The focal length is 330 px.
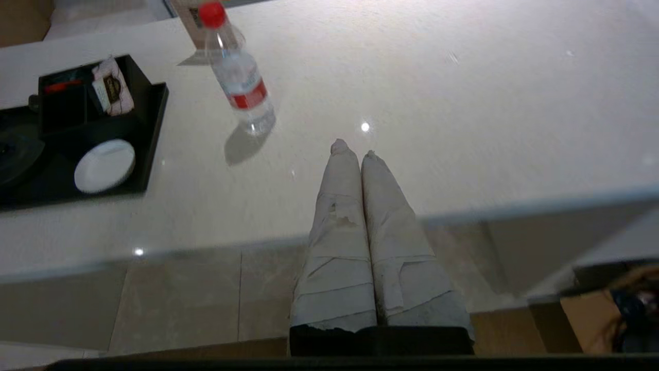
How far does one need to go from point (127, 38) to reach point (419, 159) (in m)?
0.70

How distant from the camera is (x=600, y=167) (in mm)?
470

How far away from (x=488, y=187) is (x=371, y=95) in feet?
0.81

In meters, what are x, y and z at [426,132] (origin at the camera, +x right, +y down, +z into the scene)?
(0.153, -0.091, 0.531)

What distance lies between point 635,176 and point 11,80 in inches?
45.34

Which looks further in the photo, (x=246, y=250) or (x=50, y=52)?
(x=50, y=52)

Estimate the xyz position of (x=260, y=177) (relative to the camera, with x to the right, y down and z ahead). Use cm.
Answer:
(-10.9, -1.8, 50.7)

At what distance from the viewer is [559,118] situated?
51.6cm

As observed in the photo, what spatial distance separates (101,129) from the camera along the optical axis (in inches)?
21.75

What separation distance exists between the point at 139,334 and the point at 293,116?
46.93 inches

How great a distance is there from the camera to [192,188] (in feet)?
1.67

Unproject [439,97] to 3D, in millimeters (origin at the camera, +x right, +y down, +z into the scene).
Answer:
(184, -156, 563)

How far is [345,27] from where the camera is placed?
684 mm

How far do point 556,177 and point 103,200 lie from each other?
68.3 centimetres

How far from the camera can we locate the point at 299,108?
1.881ft

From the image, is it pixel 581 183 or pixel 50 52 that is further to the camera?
pixel 50 52

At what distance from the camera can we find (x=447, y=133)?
526mm

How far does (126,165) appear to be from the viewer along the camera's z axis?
0.53 metres

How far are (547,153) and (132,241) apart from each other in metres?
0.62

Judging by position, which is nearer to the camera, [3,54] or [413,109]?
[413,109]

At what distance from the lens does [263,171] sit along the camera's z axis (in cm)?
51.3
